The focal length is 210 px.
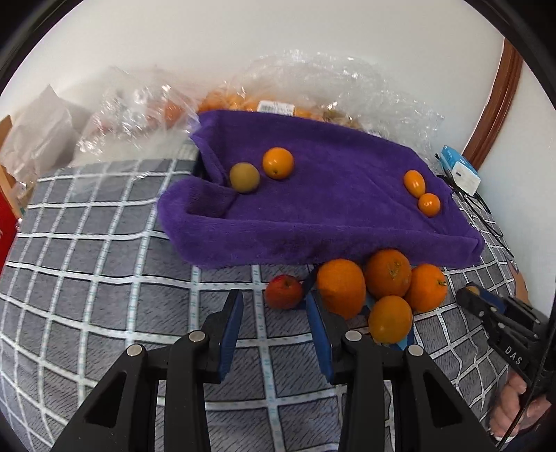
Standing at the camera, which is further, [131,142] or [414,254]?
[131,142]

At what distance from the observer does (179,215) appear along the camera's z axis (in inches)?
4.62

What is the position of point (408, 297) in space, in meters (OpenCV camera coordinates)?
(0.108, 0.045, 0.142)

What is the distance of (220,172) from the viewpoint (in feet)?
0.577

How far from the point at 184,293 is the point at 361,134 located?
0.311 metres

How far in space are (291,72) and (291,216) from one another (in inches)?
11.36

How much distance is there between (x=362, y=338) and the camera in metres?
0.073

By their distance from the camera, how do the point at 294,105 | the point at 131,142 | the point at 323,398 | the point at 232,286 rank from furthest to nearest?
the point at 294,105 > the point at 131,142 > the point at 232,286 > the point at 323,398

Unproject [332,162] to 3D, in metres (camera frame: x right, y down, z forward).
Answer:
(0.074, -0.101, 0.253)

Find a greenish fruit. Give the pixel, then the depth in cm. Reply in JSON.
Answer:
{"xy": [244, 177], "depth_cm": 17.4}

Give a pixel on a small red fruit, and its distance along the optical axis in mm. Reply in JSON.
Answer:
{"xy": [284, 291], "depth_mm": 126}

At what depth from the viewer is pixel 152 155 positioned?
0.197 m

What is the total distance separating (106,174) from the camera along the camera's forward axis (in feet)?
0.558

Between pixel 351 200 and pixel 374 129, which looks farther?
pixel 374 129

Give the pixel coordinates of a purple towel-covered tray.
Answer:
[330, 223]

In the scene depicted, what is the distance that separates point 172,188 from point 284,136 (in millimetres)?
183

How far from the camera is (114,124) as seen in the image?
18.3 cm

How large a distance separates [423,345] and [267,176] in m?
0.214

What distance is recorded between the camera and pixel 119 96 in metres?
0.187

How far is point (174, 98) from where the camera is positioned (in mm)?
218
